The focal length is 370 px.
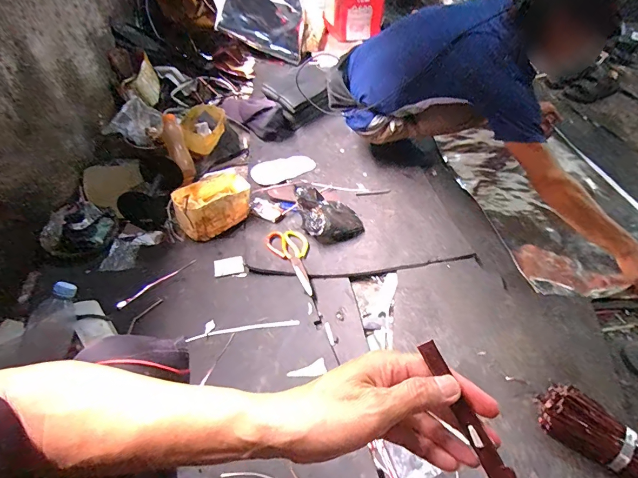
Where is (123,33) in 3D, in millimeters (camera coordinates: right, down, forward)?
(-714, -750, 1351)

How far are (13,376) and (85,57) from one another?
1319 millimetres

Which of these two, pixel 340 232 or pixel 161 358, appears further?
pixel 340 232

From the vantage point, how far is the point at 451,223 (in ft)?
3.481

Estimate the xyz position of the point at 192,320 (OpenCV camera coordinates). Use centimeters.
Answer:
(-27.3, 17.7, 79.7)

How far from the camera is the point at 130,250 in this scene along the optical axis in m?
0.942

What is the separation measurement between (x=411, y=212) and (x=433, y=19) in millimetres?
523

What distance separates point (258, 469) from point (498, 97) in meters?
1.176

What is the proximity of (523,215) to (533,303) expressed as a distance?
12.33 inches

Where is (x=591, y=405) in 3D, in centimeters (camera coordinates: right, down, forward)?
(46.8, 28.6, 63.6)

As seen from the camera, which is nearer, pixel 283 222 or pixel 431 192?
pixel 283 222

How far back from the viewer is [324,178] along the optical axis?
1.263 metres

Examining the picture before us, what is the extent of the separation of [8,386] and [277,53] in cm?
178.1

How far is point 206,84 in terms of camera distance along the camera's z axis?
1.451 meters

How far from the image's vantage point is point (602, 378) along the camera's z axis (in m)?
0.738

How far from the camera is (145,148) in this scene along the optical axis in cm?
118.1

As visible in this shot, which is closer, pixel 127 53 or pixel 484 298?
pixel 484 298

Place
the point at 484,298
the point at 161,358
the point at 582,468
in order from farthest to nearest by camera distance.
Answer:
1. the point at 484,298
2. the point at 582,468
3. the point at 161,358

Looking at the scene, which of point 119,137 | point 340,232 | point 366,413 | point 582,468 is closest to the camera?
point 366,413

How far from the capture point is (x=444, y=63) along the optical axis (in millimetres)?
1065

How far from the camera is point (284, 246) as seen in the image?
0.967 m

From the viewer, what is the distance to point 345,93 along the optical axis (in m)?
1.113

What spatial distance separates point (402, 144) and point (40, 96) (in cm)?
108.5
